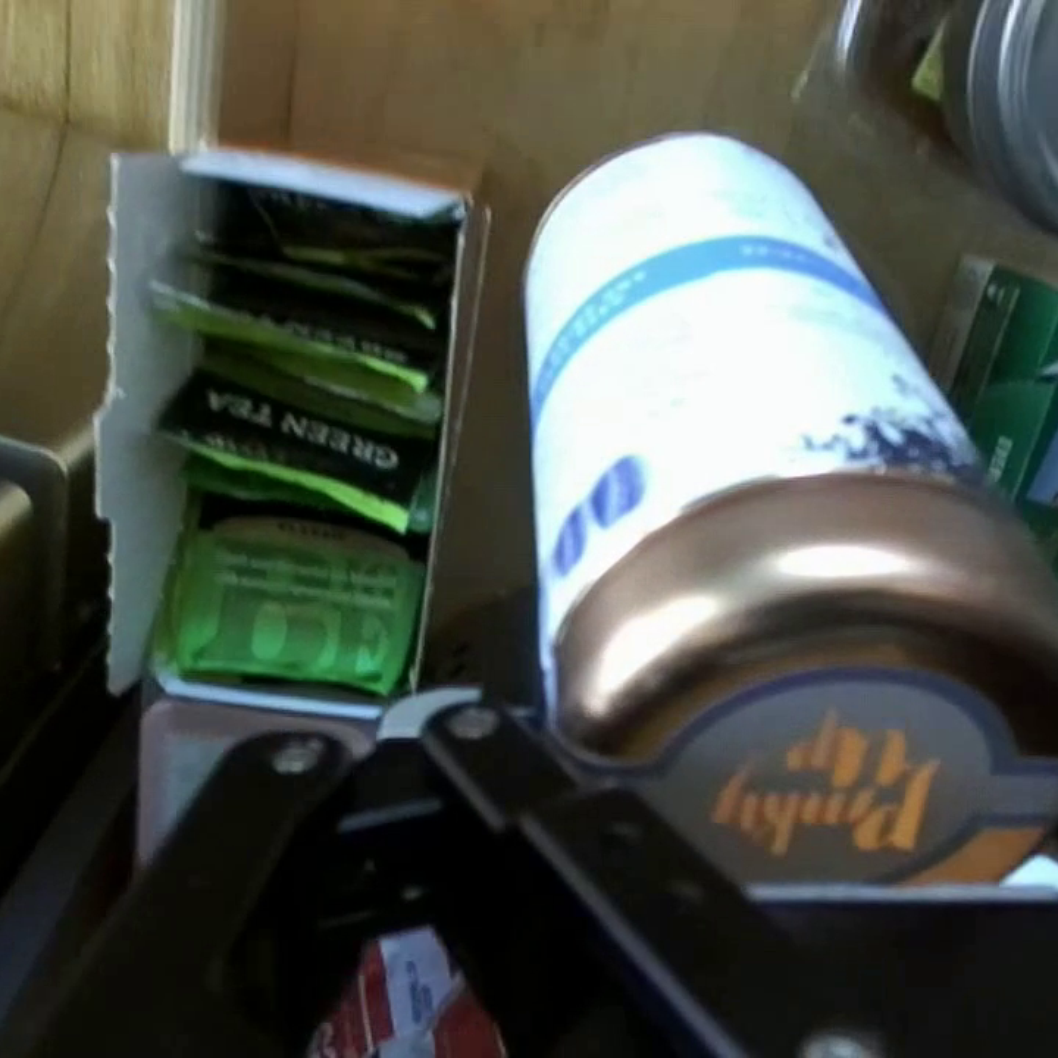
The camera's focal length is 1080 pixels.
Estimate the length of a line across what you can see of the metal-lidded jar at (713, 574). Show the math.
Physical size: about 6.2 cm
Edge pixels: (546, 680), (957, 421)
Apparent size = sqrt((957 - 546)^2 + (680 - 421)^2) = 486 px
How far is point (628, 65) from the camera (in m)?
0.350
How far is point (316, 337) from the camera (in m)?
0.263
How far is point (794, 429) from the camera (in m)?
0.127
